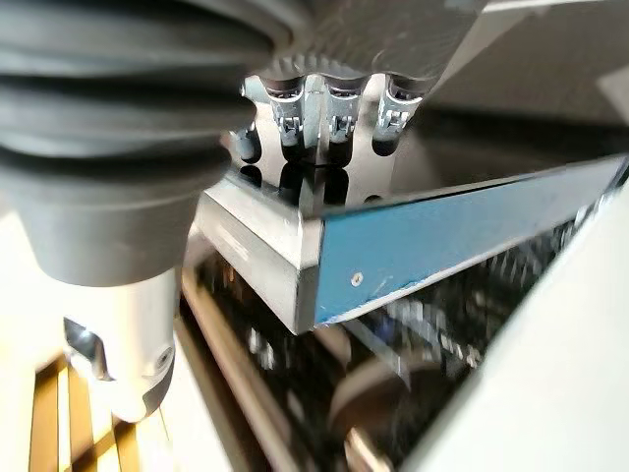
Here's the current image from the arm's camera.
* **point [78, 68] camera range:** 0.046 m.
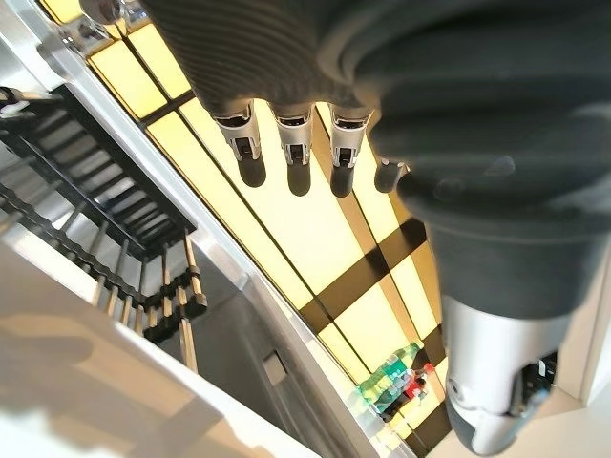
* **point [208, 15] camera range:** 0.063 m.
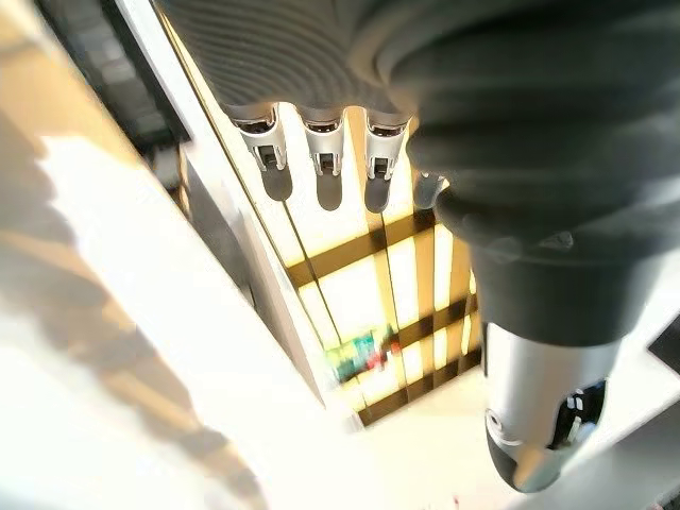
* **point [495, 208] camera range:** 0.062 m.
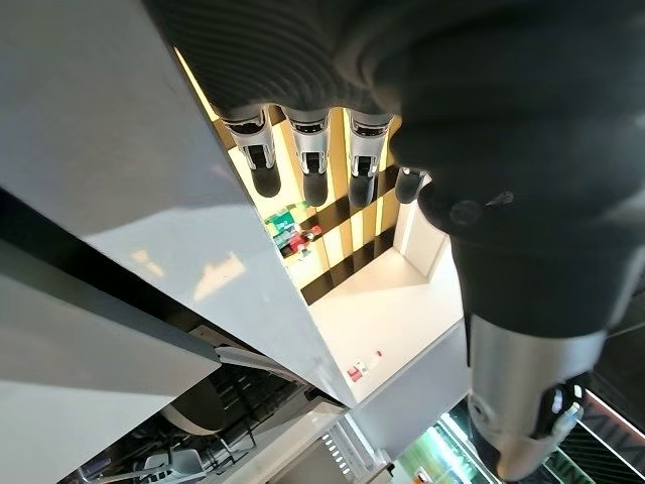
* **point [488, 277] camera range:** 0.069 m.
